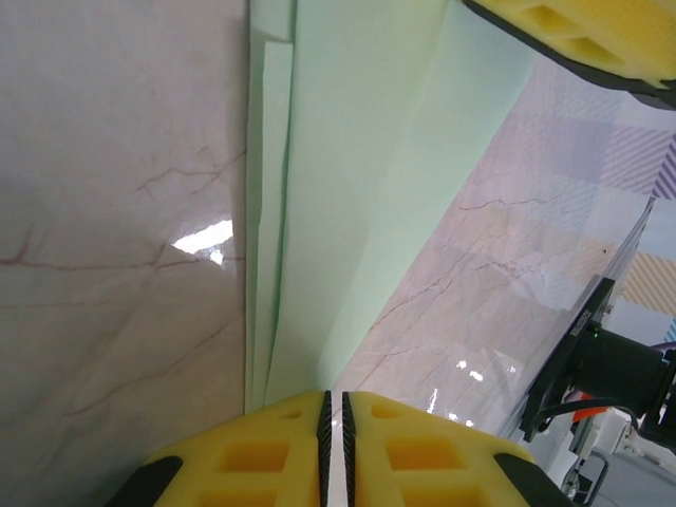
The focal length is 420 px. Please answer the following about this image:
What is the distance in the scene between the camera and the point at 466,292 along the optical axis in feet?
0.468

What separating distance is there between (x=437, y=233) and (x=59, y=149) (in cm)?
9.0

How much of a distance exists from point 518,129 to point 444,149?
0.045 metres

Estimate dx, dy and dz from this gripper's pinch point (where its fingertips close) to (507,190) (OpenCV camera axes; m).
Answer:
(0.058, -0.057, 0.046)

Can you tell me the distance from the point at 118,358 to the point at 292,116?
0.042m

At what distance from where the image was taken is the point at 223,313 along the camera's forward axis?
0.065m

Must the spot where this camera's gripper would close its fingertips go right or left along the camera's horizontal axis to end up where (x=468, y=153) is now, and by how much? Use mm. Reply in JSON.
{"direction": "right", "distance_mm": 35}

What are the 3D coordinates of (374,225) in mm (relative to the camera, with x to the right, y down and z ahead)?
(9, -6, 88)

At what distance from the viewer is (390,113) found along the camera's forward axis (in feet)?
0.261

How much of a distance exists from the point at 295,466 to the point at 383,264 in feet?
0.161

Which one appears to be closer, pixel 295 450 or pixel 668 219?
pixel 295 450

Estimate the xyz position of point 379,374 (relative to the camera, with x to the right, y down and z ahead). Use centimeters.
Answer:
(1.3, 3.3, 11.5)

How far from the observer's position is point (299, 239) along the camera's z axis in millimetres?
72

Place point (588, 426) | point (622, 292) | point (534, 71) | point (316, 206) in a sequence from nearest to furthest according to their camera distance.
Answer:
1. point (316, 206)
2. point (534, 71)
3. point (622, 292)
4. point (588, 426)

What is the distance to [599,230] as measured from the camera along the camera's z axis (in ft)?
1.012

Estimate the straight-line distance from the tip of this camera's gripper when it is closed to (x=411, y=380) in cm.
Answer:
4.8

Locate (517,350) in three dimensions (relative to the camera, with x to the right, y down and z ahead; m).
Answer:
(0.105, 0.054, 0.235)

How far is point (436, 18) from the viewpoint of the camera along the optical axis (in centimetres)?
7.9

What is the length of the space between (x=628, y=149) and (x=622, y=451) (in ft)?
4.232

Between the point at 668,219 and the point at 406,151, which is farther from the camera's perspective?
the point at 668,219

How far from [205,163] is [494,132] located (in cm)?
8.9

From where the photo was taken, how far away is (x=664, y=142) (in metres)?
0.429

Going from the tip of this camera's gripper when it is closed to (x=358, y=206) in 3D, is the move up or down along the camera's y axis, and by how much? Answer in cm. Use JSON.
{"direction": "up", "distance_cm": 4.5}

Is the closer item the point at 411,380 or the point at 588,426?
the point at 411,380

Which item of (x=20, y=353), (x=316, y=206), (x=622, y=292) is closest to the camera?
(x=20, y=353)

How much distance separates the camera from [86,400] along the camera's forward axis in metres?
0.053

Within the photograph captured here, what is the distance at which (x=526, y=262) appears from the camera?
7.38 inches
